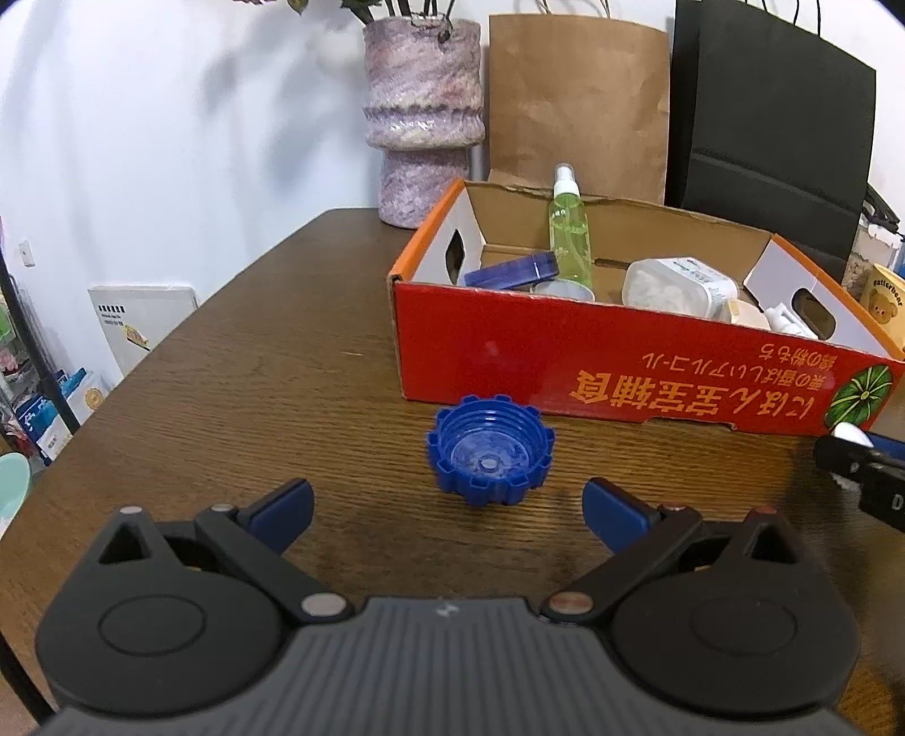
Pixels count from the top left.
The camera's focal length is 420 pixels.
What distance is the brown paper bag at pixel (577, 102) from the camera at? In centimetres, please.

36.8 centimetres

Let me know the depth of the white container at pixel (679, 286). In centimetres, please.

26.3 centimetres

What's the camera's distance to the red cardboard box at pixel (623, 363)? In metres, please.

0.186 metres

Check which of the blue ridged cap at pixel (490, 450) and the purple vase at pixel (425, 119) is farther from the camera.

the purple vase

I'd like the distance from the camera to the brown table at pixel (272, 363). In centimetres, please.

25.5 centimetres

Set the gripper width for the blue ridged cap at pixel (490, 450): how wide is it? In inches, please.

2.1 inches

